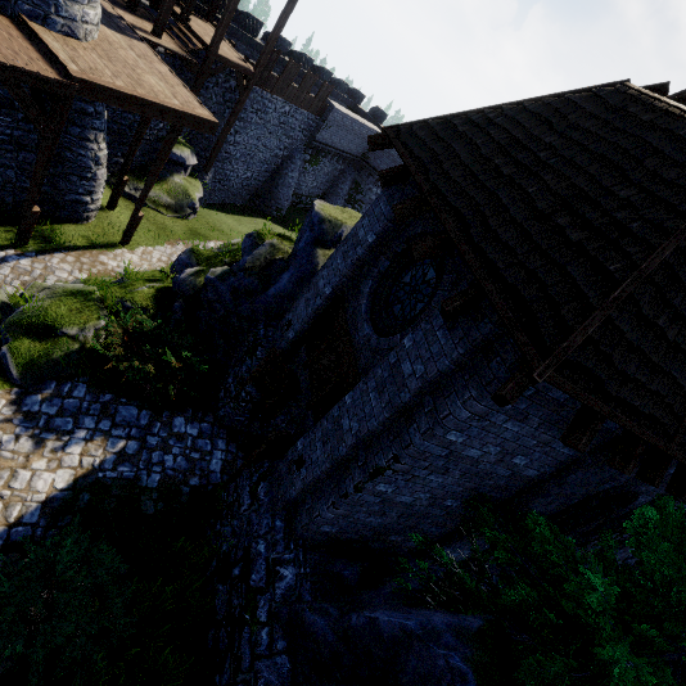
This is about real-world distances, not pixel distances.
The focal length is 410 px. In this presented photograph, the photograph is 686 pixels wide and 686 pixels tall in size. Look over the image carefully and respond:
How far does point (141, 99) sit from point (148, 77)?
1.99m

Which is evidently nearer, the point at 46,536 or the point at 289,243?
the point at 46,536

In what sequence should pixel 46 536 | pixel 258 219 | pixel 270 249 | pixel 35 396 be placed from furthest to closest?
pixel 258 219 → pixel 270 249 → pixel 35 396 → pixel 46 536

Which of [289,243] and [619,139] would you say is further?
[289,243]

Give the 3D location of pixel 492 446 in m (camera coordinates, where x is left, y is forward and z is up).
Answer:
(-2.20, 5.80, -1.52)

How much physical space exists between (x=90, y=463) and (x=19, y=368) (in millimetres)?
2623

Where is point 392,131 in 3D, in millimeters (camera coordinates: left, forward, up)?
(-1069, 8755, 4372)

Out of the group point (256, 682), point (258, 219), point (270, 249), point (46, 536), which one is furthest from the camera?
point (258, 219)

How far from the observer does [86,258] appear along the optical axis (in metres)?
15.3

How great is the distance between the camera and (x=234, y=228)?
25424mm

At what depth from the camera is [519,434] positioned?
5683mm

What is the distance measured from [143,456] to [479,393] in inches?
291

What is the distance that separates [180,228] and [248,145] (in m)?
9.37

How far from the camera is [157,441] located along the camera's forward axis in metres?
9.35

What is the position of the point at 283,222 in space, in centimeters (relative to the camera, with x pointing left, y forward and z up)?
(453, 3311, 930)

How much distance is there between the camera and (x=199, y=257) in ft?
45.0

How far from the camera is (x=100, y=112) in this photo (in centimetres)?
1471

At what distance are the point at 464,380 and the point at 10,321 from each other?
32.2ft

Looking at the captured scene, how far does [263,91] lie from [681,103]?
931 inches

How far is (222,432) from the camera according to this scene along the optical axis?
10.4 metres

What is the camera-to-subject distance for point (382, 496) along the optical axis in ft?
21.0

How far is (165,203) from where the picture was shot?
2175 centimetres

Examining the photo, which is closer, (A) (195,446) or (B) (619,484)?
(B) (619,484)
